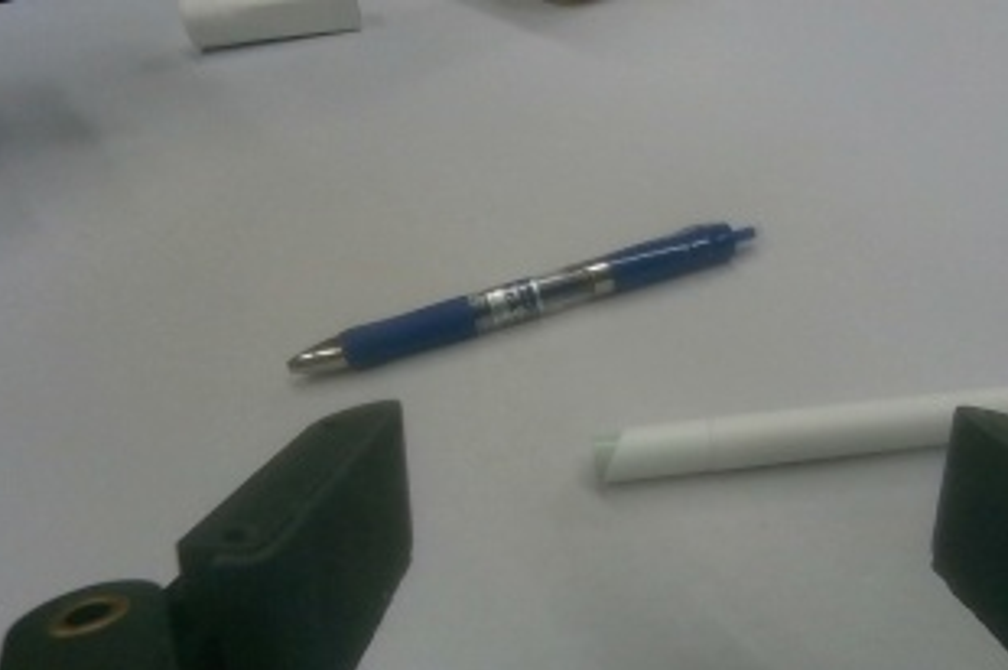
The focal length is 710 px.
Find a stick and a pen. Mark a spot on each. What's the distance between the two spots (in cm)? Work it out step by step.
Stick: pixel (895, 427), depth ≈ 17.5 cm
Pen: pixel (521, 300), depth ≈ 21.2 cm
Difference in the image plane ≈ 10.4 cm
Depth difference = 21.2 − 17.5 = 3.7 cm
Total distance = √(difference in the image plane² + depth difference²) = √(10.4² + 3.7²) = 11.0 cm
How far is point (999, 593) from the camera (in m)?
0.086
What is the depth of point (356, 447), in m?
0.083
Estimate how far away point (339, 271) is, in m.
0.243
